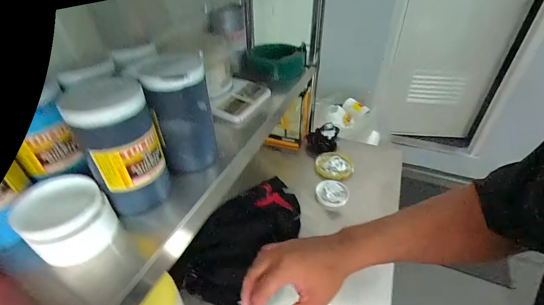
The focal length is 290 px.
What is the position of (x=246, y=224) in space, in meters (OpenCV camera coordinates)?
(-0.064, 0.180, 0.722)

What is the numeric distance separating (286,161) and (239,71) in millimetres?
392

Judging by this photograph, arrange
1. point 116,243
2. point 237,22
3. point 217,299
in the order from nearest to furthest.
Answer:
1. point 116,243
2. point 217,299
3. point 237,22

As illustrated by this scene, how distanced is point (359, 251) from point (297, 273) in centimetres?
9.1

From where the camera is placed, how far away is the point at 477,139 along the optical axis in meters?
1.751

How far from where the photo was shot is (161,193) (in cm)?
44.6

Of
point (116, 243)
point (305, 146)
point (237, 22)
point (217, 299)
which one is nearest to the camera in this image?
point (116, 243)

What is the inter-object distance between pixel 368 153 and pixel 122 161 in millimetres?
905

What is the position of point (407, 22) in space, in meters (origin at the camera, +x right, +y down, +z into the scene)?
(0.712, -0.687, 1.511)

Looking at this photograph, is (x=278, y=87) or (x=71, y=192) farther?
(x=278, y=87)

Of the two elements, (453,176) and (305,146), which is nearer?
(305,146)

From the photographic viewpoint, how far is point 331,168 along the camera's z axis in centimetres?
92.3

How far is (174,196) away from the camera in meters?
0.475

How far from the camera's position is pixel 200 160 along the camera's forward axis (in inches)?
19.50

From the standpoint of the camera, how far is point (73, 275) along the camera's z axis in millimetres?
372

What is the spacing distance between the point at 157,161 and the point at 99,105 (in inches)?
3.97

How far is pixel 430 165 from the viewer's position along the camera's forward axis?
6.132 ft

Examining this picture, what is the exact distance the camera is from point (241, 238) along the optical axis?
69.7cm

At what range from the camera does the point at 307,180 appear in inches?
43.60

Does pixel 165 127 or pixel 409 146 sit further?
pixel 409 146

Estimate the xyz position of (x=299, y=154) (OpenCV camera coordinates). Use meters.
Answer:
(0.101, 0.006, 1.051)

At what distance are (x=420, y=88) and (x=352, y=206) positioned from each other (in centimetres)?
119.6

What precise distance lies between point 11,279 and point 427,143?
6.618ft
